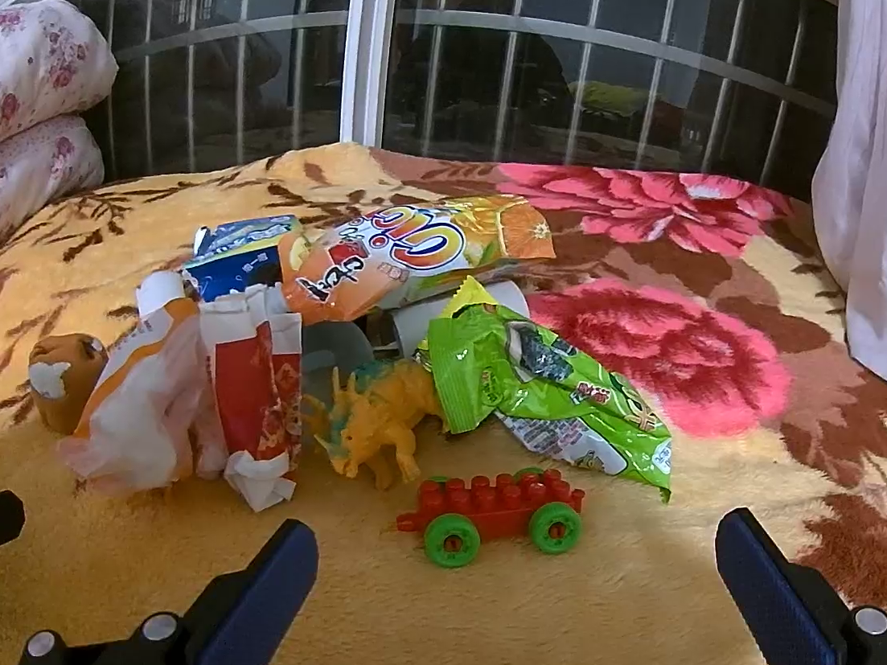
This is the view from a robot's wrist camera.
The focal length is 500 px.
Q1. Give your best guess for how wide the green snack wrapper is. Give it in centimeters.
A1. 5.3

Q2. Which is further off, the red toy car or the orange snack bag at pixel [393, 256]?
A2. orange snack bag

